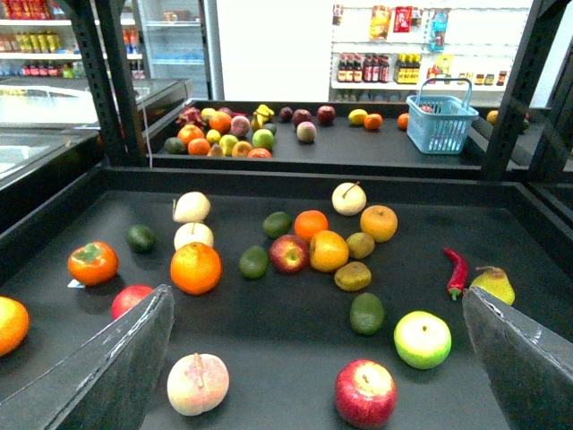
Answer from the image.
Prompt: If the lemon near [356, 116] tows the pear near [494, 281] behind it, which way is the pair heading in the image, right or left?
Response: left

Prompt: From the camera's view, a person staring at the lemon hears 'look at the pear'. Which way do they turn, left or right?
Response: right

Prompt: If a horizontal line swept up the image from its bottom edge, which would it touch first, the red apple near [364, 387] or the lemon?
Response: the red apple

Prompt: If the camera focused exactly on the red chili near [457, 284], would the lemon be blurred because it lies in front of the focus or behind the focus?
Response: behind the focus

